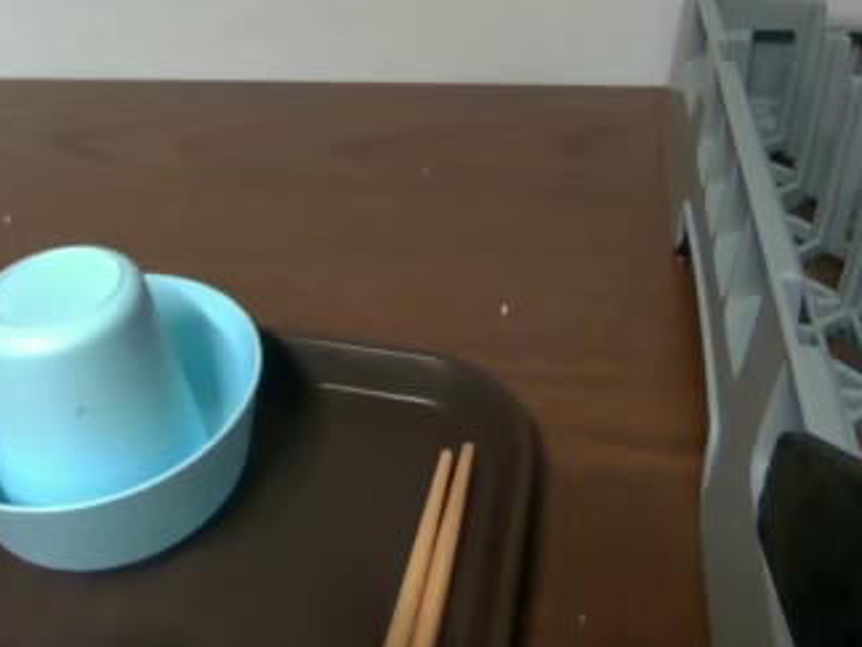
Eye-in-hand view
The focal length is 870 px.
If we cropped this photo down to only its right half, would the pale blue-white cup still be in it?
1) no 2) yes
1) no
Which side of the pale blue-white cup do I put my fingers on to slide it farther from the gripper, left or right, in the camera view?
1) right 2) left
1) right
